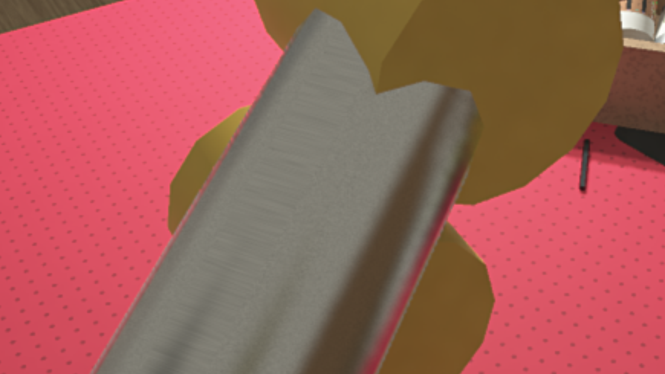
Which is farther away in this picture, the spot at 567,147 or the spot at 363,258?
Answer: the spot at 567,147
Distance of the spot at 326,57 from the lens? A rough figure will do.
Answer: 35 cm
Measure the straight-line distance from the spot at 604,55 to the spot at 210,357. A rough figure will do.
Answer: 19 cm
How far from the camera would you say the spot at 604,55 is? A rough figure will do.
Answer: 38 cm
